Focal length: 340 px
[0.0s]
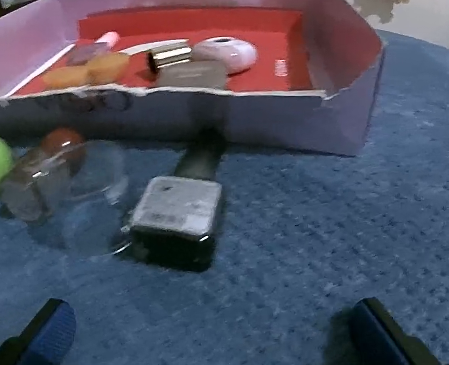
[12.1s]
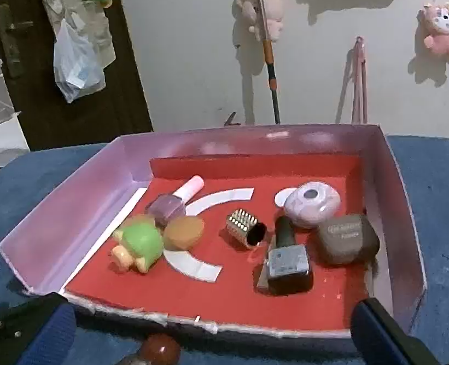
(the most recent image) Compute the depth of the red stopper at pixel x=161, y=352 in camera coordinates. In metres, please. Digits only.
0.193

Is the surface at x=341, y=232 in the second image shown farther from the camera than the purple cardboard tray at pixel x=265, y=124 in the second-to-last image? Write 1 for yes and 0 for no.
1

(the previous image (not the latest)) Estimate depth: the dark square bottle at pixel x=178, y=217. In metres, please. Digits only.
0.122

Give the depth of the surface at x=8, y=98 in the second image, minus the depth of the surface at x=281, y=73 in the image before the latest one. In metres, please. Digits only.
0.567

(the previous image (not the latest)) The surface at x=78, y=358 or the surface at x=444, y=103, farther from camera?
surface at x=444, y=103

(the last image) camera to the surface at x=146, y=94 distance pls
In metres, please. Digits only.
1.682

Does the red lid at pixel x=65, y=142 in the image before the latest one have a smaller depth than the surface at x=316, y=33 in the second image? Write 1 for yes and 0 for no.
1

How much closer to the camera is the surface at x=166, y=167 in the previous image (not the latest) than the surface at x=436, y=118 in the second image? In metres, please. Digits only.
1.127

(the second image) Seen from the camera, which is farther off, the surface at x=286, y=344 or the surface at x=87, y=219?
surface at x=87, y=219

